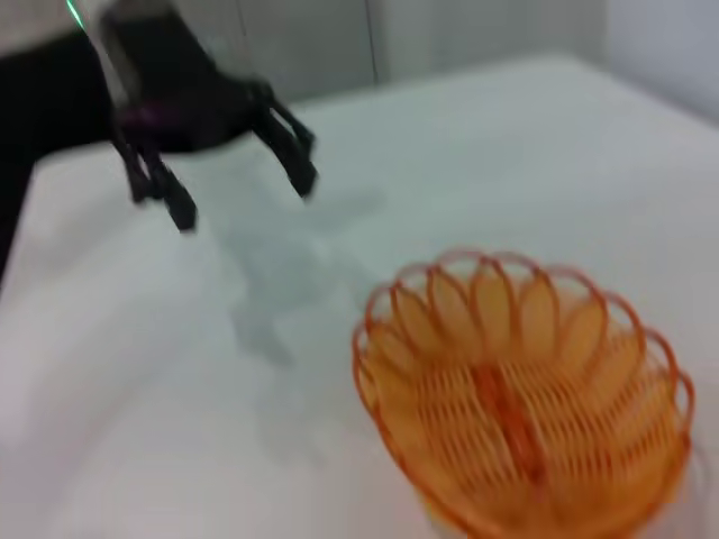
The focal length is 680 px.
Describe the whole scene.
A woven orange basket with a looped rim sits on a white surface at the lower right. A black robotic gripper reaches in from the upper left, casting a soft shadow on the surface. The image is somewhat blurry, with pale grey panels in the background.

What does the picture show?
A dark robot gripper is held above a white tabletop near an orange woven container with a scalloped edge.

please estimate depth for the basket at pixel (524, 392)
Report lengths in metres. Use a full sentence.
By my estimate, the basket at pixel (524, 392) is 0.304 m from the camera.

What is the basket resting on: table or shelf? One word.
Table

how far between the basket at pixel (524, 392) and the spot at (669, 186)
Report lengths in metres. Use a full sentence.
A string stretched from the basket at pixel (524, 392) to the spot at (669, 186) would measure 0.311 m.

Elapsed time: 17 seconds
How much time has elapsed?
17 seconds have elapsed.

Could you figure out which of the spot at (528, 418) and the spot at (281, 47) is farther away? Use a full sentence.
Of the spot at (528, 418) and the spot at (281, 47), the camera is farther from the spot at (281, 47).

